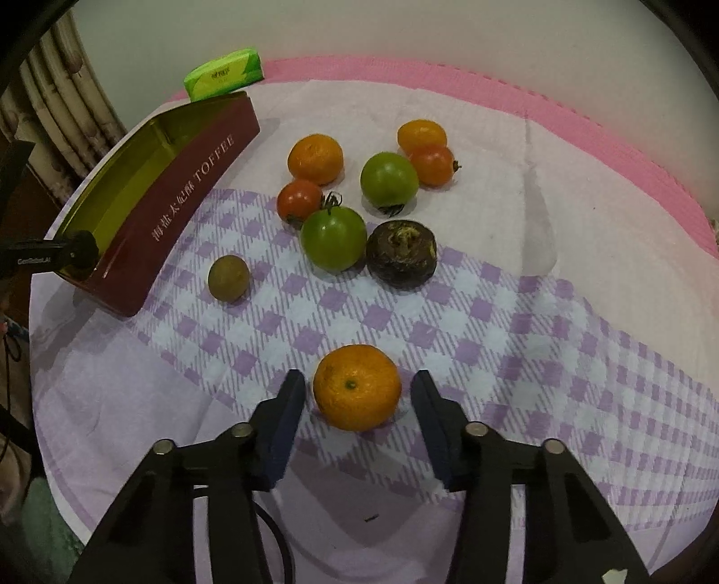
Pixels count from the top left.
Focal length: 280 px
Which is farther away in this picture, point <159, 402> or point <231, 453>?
Point <159, 402>.
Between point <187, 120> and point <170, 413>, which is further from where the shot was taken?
Point <187, 120>.
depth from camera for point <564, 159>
20.2 centimeters.
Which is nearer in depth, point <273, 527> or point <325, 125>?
Point <273, 527>.
